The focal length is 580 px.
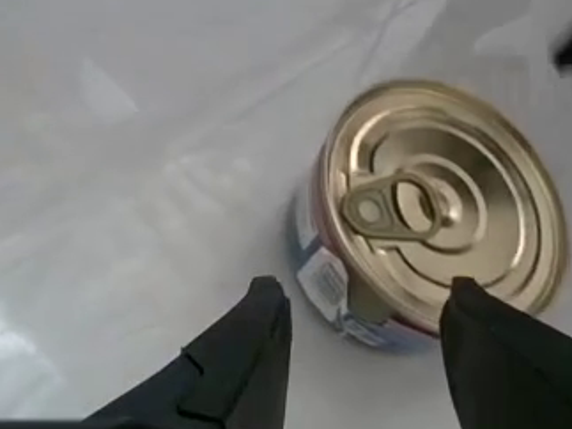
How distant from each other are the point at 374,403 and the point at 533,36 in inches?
9.23

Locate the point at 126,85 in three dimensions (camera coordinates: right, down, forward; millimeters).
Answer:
(-59, -48, 214)

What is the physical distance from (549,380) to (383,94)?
13.2 centimetres

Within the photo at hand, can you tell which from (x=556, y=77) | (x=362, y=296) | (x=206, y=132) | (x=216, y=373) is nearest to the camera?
(x=216, y=373)

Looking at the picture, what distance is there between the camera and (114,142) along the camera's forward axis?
7.99 inches

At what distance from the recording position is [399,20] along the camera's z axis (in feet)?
0.930

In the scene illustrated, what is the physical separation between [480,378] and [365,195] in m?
0.090

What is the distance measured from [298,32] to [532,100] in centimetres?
13.1

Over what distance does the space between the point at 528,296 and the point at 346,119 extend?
0.256 feet

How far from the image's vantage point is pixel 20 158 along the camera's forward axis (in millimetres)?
189

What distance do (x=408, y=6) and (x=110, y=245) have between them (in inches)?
7.71

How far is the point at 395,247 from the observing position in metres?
0.166

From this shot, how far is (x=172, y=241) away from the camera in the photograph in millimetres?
195

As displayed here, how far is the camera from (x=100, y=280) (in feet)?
0.596

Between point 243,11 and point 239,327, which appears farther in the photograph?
point 243,11

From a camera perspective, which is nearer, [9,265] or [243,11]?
[9,265]

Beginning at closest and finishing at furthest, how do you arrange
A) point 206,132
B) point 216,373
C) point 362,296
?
point 216,373 → point 362,296 → point 206,132

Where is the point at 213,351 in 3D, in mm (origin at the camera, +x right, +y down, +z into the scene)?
(-9, 18, 75)

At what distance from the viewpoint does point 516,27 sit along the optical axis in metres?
0.316

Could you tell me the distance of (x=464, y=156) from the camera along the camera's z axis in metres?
0.188

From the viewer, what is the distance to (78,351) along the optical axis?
171 millimetres

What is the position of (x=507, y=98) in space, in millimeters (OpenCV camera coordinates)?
(113, -59, 288)
